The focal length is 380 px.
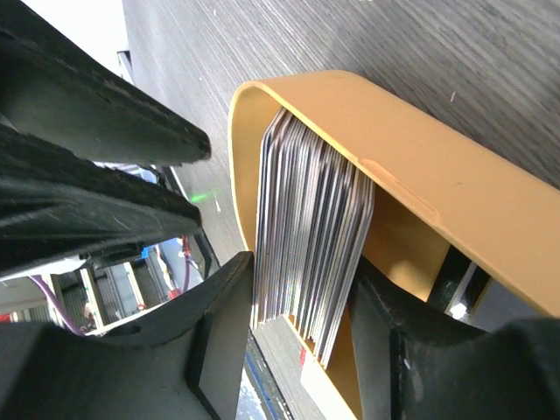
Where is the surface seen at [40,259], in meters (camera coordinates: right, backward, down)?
(-0.073, -0.120, 0.015)

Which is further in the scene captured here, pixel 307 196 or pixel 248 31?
pixel 248 31

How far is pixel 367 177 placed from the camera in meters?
0.11

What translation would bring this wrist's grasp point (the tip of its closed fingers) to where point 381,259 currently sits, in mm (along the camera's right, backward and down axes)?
(35, -6, 1)

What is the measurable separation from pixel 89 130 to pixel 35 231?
34 millimetres

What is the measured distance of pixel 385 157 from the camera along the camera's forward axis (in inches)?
3.66

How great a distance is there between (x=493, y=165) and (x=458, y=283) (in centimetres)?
4.4

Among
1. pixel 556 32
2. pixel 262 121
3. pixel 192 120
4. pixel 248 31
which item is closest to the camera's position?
pixel 556 32

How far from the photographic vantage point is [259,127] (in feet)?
0.52

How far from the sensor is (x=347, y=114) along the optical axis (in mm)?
112

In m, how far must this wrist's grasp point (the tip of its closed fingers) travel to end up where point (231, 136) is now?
0.06

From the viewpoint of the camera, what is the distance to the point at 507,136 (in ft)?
0.32

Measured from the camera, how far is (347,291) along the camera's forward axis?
0.12 meters

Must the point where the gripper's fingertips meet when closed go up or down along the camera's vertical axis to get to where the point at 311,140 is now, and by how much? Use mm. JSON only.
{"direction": "up", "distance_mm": 42}

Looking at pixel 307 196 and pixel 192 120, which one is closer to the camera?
pixel 307 196

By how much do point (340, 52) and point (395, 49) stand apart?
0.03m

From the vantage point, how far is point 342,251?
116 mm

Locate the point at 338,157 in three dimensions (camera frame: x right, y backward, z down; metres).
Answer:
(0.018, -0.113, -0.016)

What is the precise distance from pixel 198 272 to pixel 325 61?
0.45 m

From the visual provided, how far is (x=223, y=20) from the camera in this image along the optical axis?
0.24 meters

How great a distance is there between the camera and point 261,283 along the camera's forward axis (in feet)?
0.45

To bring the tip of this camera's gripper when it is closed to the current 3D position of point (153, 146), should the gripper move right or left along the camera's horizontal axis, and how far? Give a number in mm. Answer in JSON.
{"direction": "left", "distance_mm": 49}

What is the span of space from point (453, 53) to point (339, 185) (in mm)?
50

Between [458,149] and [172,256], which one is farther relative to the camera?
[172,256]

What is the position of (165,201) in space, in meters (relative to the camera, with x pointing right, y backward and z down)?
(-0.033, -0.112, -0.002)

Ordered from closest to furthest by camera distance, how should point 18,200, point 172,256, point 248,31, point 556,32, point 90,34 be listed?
point 556,32 < point 18,200 < point 248,31 < point 90,34 < point 172,256

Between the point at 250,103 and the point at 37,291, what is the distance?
1.11 m
